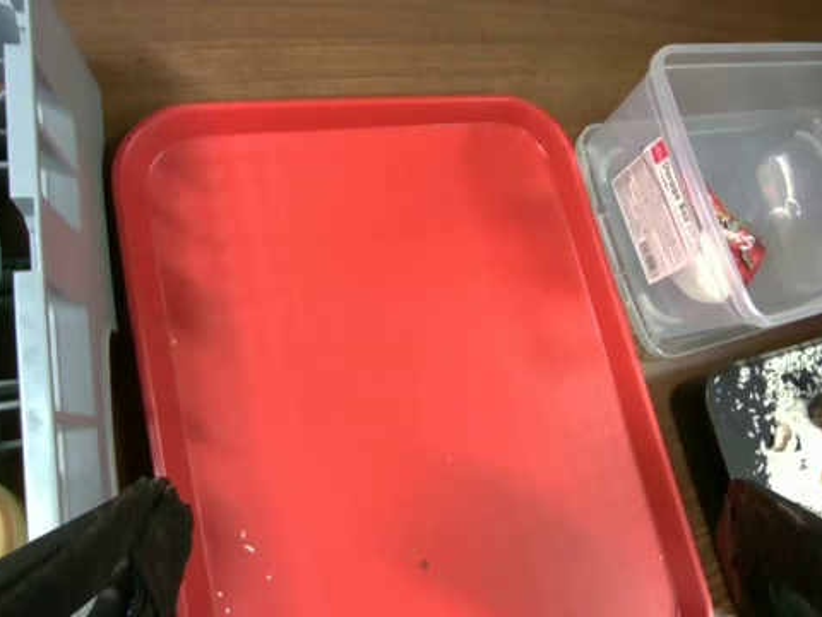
Q1. Robot, how far are your fingertips from the red tray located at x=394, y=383?
A1. 24.4 cm

